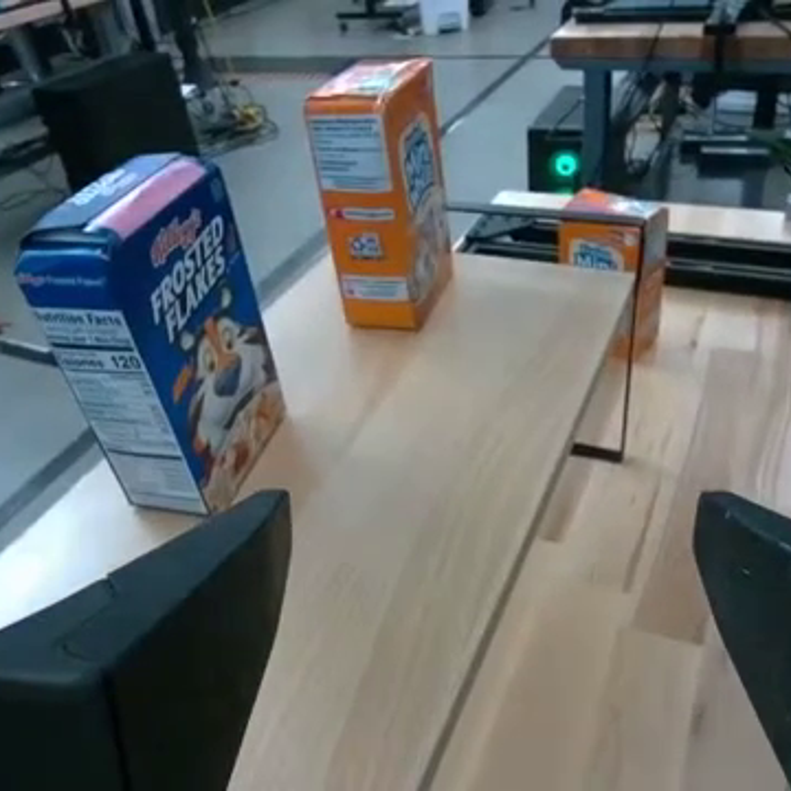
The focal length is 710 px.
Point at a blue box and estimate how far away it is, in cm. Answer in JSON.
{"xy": [132, 262], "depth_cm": 22.4}
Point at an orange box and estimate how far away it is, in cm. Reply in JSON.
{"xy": [372, 110], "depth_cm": 31.1}
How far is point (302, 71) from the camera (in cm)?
482.2
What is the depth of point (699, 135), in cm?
266.0
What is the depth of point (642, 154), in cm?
230.1
